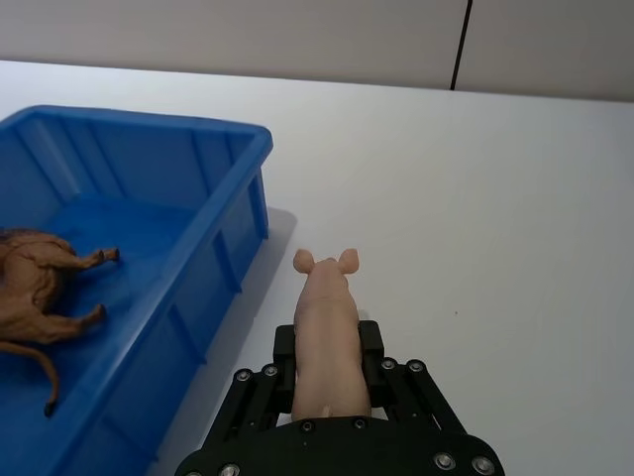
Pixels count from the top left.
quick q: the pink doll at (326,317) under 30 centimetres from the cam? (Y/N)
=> Y
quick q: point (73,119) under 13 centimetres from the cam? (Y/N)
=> N
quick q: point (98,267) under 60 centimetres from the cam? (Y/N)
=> Y
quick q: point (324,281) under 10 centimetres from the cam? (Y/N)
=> N
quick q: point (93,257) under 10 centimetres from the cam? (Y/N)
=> N
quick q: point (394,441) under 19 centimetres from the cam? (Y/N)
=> Y
